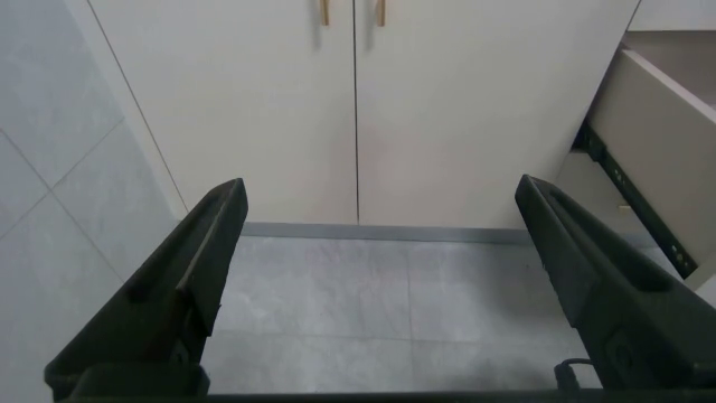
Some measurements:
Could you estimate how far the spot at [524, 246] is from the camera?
About 39.3 in.
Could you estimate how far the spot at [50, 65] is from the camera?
About 22.0 in.
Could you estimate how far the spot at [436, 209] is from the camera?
About 34.5 in.
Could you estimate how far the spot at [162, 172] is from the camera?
About 32.5 in.
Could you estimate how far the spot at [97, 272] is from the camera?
About 26.6 in.
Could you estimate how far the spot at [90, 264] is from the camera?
About 25.9 in.
